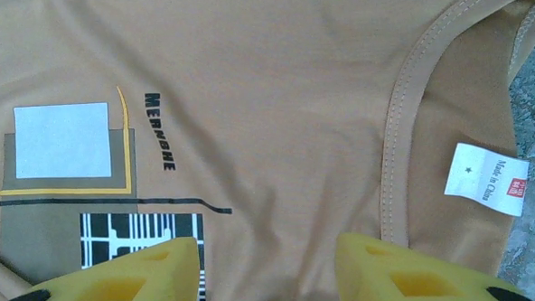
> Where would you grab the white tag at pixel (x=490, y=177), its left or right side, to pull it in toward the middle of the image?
left
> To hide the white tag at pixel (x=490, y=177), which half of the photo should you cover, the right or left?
right
